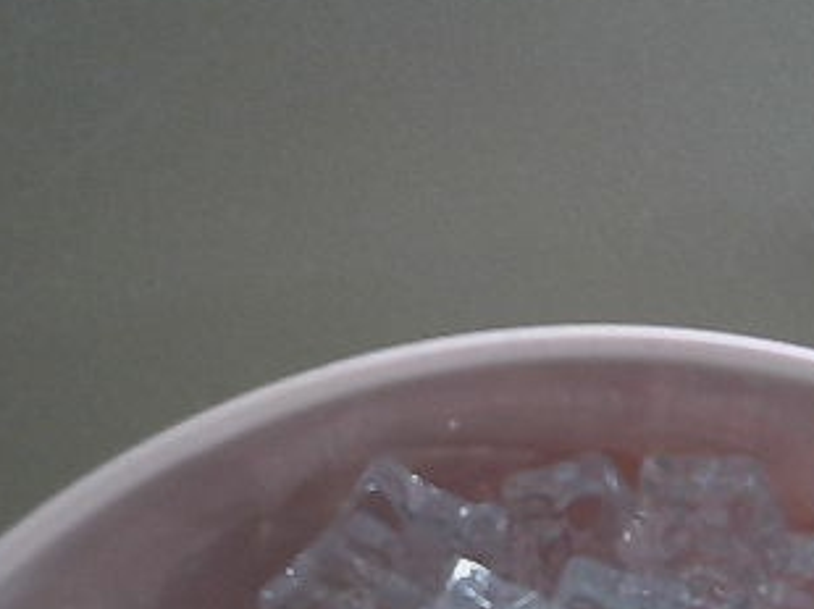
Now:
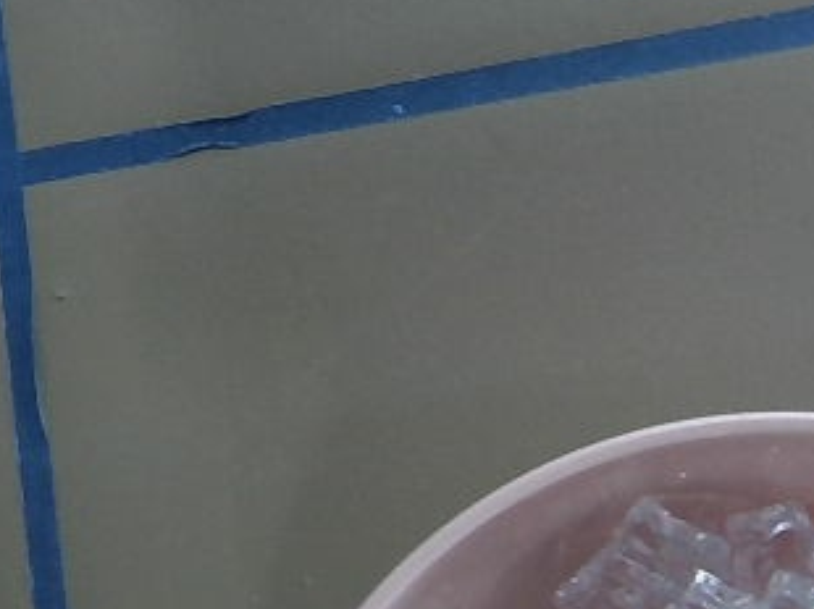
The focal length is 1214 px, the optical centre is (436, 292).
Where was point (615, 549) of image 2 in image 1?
[341, 532]
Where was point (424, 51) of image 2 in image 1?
out of view
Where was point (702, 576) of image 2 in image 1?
[465, 568]
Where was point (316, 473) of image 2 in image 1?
out of view
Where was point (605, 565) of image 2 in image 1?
[324, 557]
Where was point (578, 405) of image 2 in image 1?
[307, 322]
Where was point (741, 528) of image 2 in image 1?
[525, 494]
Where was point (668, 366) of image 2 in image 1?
[430, 266]
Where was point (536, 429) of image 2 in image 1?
[248, 356]
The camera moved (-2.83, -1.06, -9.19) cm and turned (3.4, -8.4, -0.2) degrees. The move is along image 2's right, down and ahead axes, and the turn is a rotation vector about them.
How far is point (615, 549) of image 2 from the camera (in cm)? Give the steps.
In image 1: (341, 532)
Lens distortion: small
With the camera's turn undone = (341, 532) rotated by (-3.4, 8.4, 0.2) degrees = (518, 608)
Parallax in x = 518 - 615 = -97 px
Pixels from centre = 518 - 436 = 82 px
Depth = (focal length * move right - pixels from centre * move ahead) / parallax = (1214 * (-2.83) - 82 * (-9.19)) / (-97) = (-3435.62 - (-753.58)) / (-97) = -2682.04 / (-97) = 27.6 cm
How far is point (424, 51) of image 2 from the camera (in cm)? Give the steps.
In image 1: out of view, so can't triangulate
Estimated depth ≈ 33.3 cm
